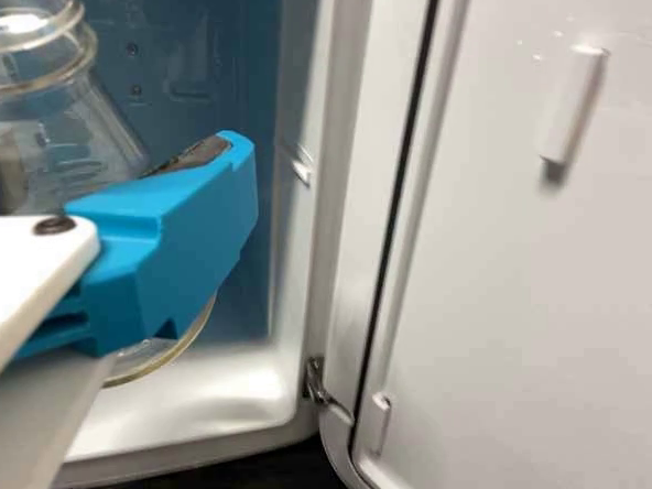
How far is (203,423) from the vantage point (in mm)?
293

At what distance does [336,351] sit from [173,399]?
0.12 meters

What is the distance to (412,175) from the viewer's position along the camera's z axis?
199mm

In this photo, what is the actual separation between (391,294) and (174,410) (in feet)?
0.55

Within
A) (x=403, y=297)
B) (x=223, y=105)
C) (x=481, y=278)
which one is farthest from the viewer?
(x=223, y=105)

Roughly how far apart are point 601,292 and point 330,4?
15.1 centimetres

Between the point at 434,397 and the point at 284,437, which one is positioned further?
the point at 284,437

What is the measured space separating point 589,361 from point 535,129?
0.267 feet

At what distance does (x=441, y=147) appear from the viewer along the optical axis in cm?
19.1

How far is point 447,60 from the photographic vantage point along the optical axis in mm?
179

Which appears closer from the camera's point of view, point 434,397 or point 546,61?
point 546,61

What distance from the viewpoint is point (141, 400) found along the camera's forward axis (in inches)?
11.86

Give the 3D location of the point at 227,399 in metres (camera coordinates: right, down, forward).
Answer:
(-0.064, 0.101, 0.310)

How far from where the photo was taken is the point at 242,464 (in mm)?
304

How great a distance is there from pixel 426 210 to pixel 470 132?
0.04m

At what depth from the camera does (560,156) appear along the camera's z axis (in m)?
0.16

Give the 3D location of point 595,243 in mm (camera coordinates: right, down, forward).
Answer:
(86, 0, 158)

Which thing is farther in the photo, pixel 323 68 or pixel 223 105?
pixel 223 105

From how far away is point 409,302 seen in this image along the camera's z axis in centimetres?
22.3

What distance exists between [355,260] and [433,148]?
70 mm

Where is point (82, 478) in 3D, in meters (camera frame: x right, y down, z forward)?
(-0.141, 0.135, 0.275)

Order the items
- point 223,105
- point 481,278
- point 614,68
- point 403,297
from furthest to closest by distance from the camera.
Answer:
point 223,105 > point 403,297 > point 481,278 > point 614,68

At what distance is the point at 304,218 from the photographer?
0.832 feet
